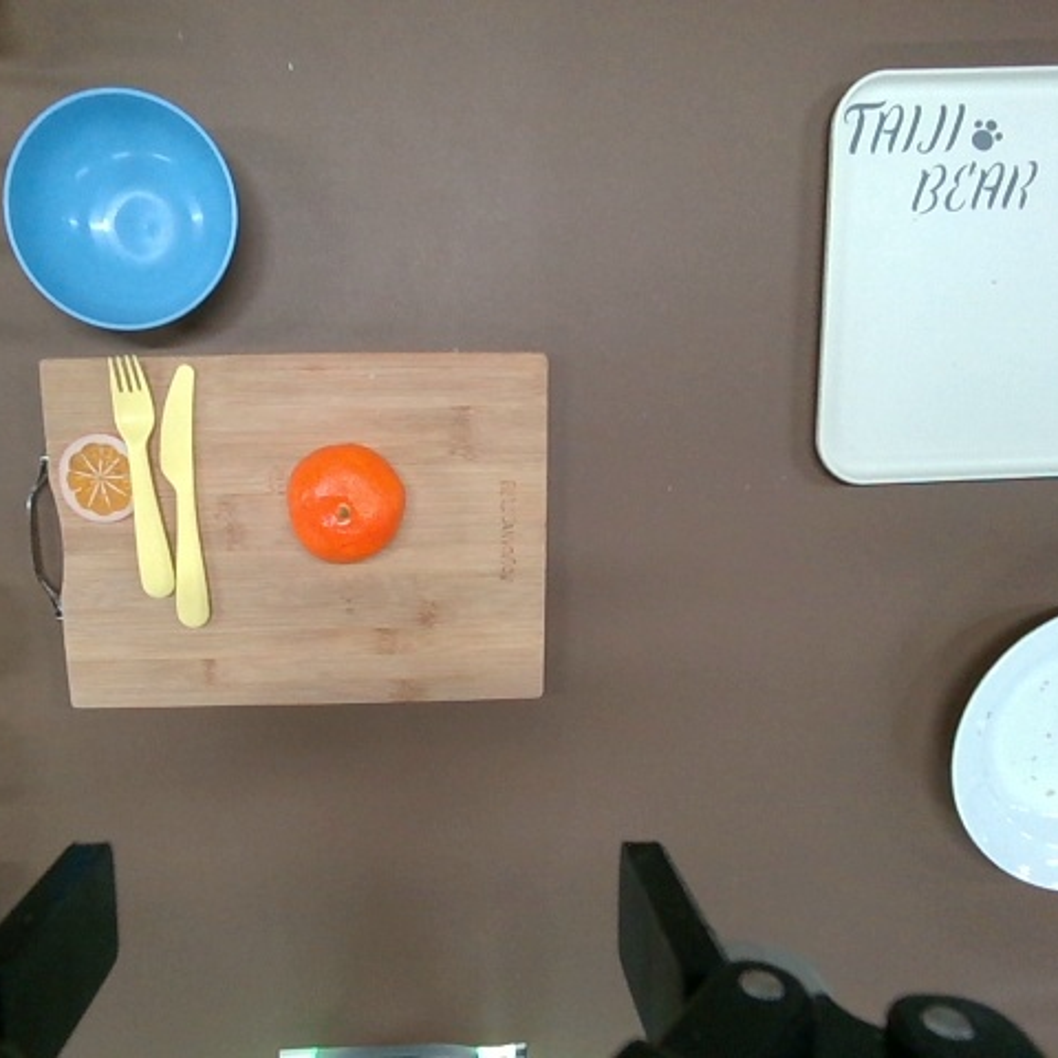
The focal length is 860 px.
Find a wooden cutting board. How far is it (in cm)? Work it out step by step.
Pixel: (433, 618)
Opposite edges: (61, 532), (545, 525)
Size in the image = sqrt((545 - 61)^2 + (532 - 525)^2) = 484 px
True size: about 32.4 cm
Depth = focal length * true size / size in the image = 860 * 32.4 / 484 = 57.6 cm
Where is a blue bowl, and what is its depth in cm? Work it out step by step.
Pixel: (120, 188)
Opposite edges: (120, 89), (120, 329)
Size in the image = 329 - 89 = 240 px
True size: about 13.7 cm
Depth = focal length * true size / size in the image = 860 * 13.7 / 240 = 49.1 cm
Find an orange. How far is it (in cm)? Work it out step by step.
Pixel: (344, 490)
Opposite edges: (346, 444), (346, 560)
Size in the image = 560 - 444 = 116 px
True size: about 7.2 cm
Depth = focal length * true size / size in the image = 860 * 7.2 / 116 = 53.4 cm
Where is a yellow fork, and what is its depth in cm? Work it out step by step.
Pixel: (135, 413)
Opposite edges: (125, 355), (164, 595)
Size in the image = sqrt((164 - 125)^2 + (595 - 355)^2) = 243 px
True size: about 15.8 cm
Depth = focal length * true size / size in the image = 860 * 15.8 / 243 = 55.9 cm
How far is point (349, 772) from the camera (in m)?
0.62
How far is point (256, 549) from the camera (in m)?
0.58
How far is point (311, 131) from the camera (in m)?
0.54
